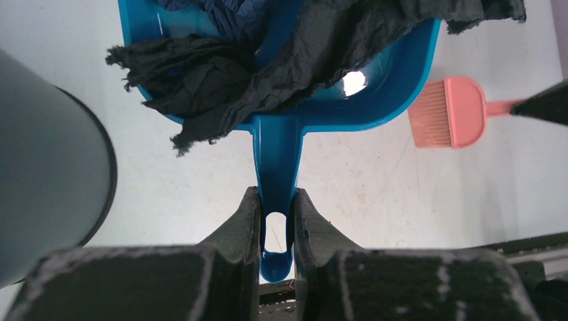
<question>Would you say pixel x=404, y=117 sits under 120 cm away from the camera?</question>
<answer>yep</answer>
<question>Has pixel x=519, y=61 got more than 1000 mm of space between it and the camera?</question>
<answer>nope</answer>
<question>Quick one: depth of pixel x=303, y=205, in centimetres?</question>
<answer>11.6 cm</answer>
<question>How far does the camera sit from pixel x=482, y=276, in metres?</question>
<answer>0.034 m</answer>
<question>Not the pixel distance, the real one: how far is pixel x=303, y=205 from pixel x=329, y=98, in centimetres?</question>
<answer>5.0 cm</answer>
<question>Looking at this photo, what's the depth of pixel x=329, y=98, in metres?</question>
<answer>0.130 m</answer>
